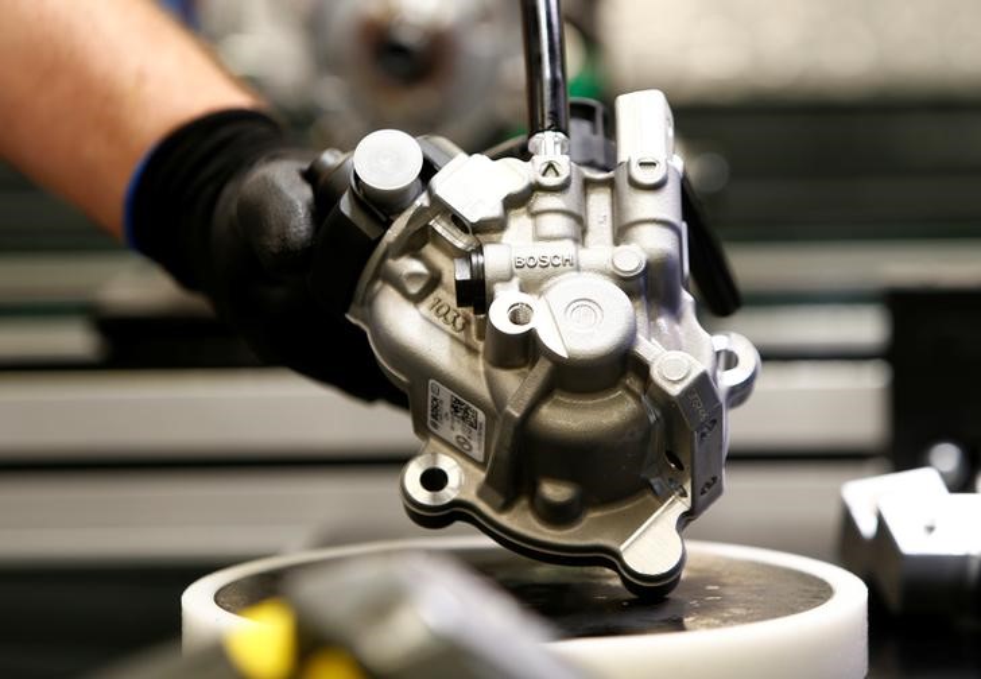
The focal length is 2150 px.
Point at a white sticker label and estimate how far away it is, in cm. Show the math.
Position in the image: (456, 421)
Edges: (430, 380), (483, 461)
Size in pixels = √((483 - 430)² + (461 - 380)²) = 97 px
Real size ≈ 3.1 cm
Distance = focal length · real size / size in pixels = 2150 · 3.1 / 97 = 68.7 cm
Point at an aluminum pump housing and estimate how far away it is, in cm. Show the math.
Position in the image: (550, 345)
Edges: (477, 155), (647, 592)
Size in pixels = √((647 - 477)² + (592 - 155)²) = 469 px
Real size ≈ 15.0 cm
Distance = focal length · real size / size in pixels = 2150 · 15.0 / 469 = 68.8 cm
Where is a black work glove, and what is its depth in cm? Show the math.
Position in the image: (251, 243)
Edges: (173, 132), (367, 399)
Size in pixels = √((367 - 173)² + (399 - 132)²) = 330 px
Real size ≈ 12.8 cm
Distance = focal length · real size / size in pixels = 2150 · 12.8 / 330 = 83.4 cm
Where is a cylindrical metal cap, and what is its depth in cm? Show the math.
Position in the image: (388, 167)
Edges: (384, 130), (392, 209)
Size in pixels = √((392 - 384)² + (209 - 130)²) = 79 px
Real size ≈ 2.6 cm
Distance = focal length · real size / size in pixels = 2150 · 2.6 / 79 = 70.8 cm
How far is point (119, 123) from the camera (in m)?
0.913
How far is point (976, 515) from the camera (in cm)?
79.8
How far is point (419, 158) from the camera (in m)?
0.701
